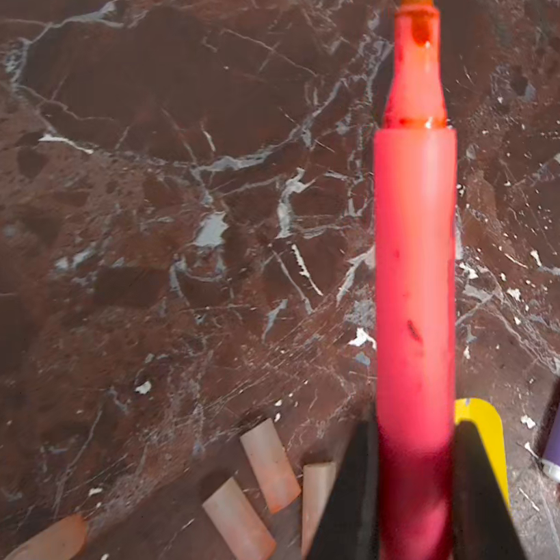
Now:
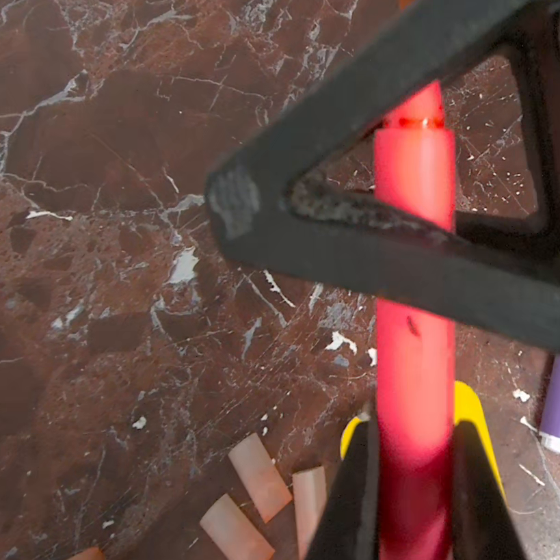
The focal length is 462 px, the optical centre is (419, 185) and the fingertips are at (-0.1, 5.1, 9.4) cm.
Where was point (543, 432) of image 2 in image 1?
[545, 460]
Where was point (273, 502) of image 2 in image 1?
[285, 493]
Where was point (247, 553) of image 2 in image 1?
[251, 543]
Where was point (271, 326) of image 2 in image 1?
[296, 310]
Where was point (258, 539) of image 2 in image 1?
[261, 528]
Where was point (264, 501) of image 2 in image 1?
[276, 491]
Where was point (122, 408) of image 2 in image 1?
[125, 368]
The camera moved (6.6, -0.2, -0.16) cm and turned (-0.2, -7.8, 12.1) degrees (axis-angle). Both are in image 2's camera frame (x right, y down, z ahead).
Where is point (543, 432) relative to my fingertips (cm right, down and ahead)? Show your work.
Same point in image 1: (545, 460)
Lens distortion: small
Without the rotation = (545, 460) rotated by (0.2, 7.8, -12.1) degrees = (674, 432)
Disparity in x = 674 - 543 = 131 px
Pixels from centre = 674 - 419 = 255 px
Depth = (focal length * move right - pixels from centre * move ahead) / disparity = (462 * 6.6 - 255 * (-0.16)) / 131 = (3049.2 - (-40.8)) / 131 = 3090 / 131 = 23.6 cm
Right of the camera ~ 6.3 cm
Down from the camera ~ 11.8 cm
Offset = (right, down, depth) - fingertips = (6.3, 11.8, 23.6) - (-0.1, 5.1, 9.4) = (6.4, 6.7, 14.2) cm
Would closing now pinch that exact spot? no
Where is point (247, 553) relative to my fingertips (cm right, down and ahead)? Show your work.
Same point in image 1: (251, 543)
Lens distortion: small
Without the rotation = (251, 543) rotated by (0.2, 7.8, -12.1) degrees = (394, 550)
Disparity in x = 394 - 247 = 147 px
Pixels from centre = 394 - 419 = -25 px
Depth = (focal length * move right - pixels from centre * move ahead) / disparity = (462 * 6.6 - (-25) * (-0.16)) / 147 = (3049.2 - 4) / 147 = 3045.2 / 147 = 20.7 cm
Right of the camera ~ -7.7 cm
Down from the camera ~ 15.4 cm
Offset = (right, down, depth) - fingertips = (-7.7, 15.4, 20.7) - (-0.1, 5.1, 9.4) = (-7.6, 10.3, 11.3) cm
Would closing now pinch that exact spot? no
